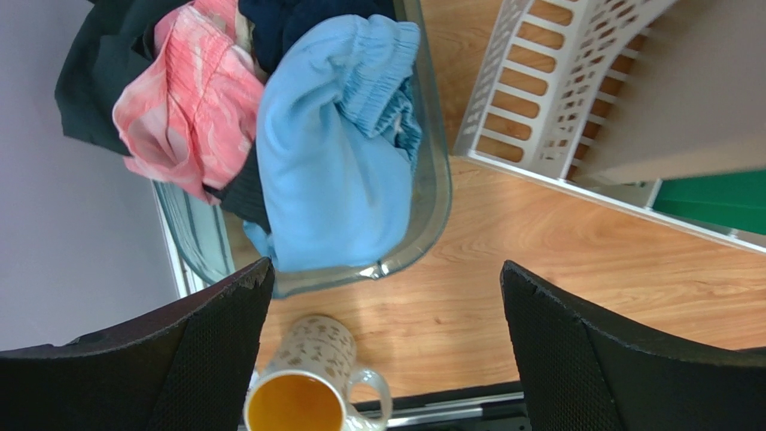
Relative to the shorts at pixel [328, 171], the gripper is on the right.
From the basket at pixel [438, 193], the jaws are off to the left as seen in the photo.
